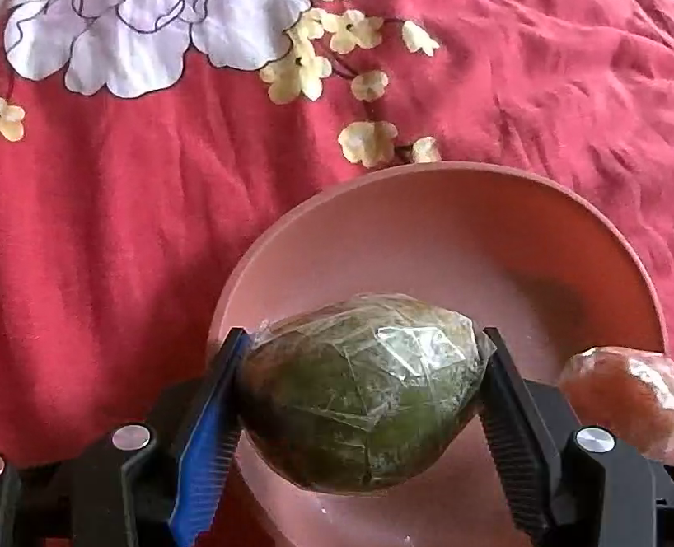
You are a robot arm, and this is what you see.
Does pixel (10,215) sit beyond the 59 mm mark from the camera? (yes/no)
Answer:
Yes
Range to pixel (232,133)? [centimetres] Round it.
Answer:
Approx. 17 cm
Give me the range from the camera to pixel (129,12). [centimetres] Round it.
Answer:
Approx. 17 cm
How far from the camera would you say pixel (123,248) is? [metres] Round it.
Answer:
Approx. 0.14 m
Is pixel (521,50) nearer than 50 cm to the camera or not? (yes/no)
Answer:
Yes
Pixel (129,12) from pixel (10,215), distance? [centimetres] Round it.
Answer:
Approx. 10 cm
